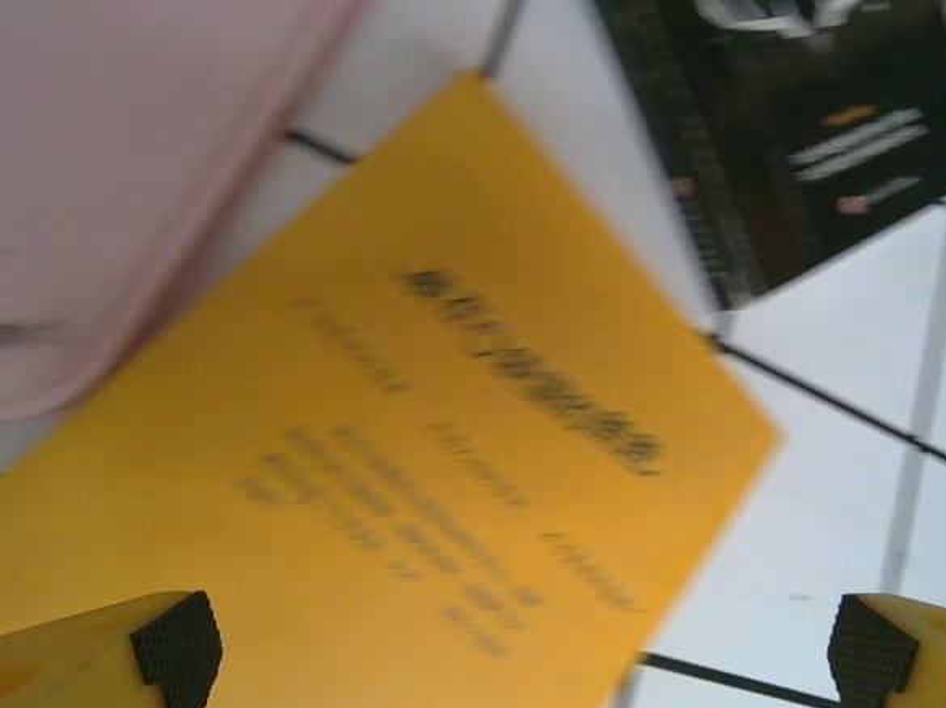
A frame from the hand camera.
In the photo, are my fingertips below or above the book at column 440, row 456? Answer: The fingertips appear below the book at column 440, row 456 in the photo.
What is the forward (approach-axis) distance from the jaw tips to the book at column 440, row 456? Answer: 0.062 m forward.
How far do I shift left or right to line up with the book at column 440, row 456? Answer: Close to 0.019 m to the left.
